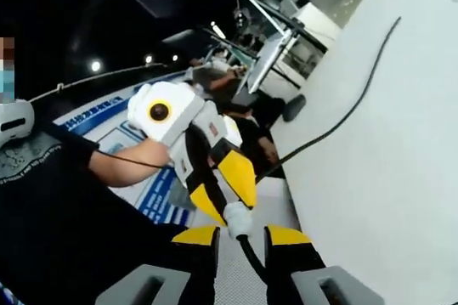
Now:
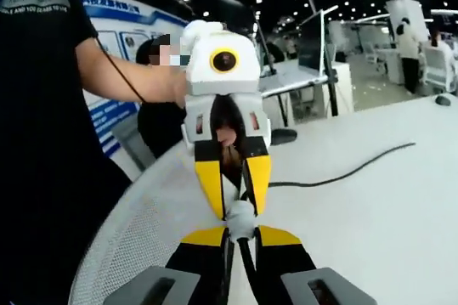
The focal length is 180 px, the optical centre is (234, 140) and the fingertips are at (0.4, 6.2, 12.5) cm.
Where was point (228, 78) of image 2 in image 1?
[175, 118]
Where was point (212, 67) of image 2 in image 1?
[157, 122]
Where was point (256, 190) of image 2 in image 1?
[237, 189]
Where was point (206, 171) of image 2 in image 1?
[197, 197]
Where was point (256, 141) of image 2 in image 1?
[219, 146]
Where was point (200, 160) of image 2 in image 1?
[192, 191]
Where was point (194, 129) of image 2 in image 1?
[182, 171]
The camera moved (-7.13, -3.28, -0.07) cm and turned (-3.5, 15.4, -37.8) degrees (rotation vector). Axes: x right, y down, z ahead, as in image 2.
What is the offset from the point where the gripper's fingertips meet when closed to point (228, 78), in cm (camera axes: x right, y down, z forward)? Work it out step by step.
In image 1: (175, 118)
Lens distortion: small
With the camera's turn undone = (175, 118) rotated by (3.5, -15.4, 37.8) degrees = (152, 51)
Parallax in x = 152 - 228 = -76 px
Pixels from centre = 152 - 234 = -82 px
Depth = (focal length * move right - pixels from centre * move ahead) / parallax = (180 * (-7.13) - (-82) * (-0.07)) / (-76) = (-1283.4 - 5.74) / (-76) = -1289.14 / (-76) = 17.0 cm
Right of the camera ~ -0.7 cm
Down from the camera ~ -6.1 cm
Offset = (right, down, depth) - fingertips = (-0.7, -6.1, 17.0) - (0.4, 6.2, 12.5) = (-1.1, -12.3, 4.5) cm
Between the fingers? no
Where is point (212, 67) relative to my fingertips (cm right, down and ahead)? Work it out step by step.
In image 1: (157, 122)
Lens distortion: small
With the camera's turn undone = (157, 122) rotated by (3.5, -15.4, 37.8) degrees = (131, 40)
Parallax in x = 131 - 212 = -81 px
Pixels from centre = 131 - 234 = -103 px
Depth = (focal length * move right - pixels from centre * move ahead) / parallax = (180 * (-7.13) - (-103) * (-0.07)) / (-81) = (-1283.4 - 7.21) / (-81) = -1290.61 / (-81) = 15.9 cm
Right of the camera ~ -2.1 cm
Down from the camera ~ -6.9 cm
Offset = (right, down, depth) - fingertips = (-2.1, -6.9, 15.9) - (0.4, 6.2, 12.5) = (-2.5, -13.1, 3.4) cm
Between the fingers? no
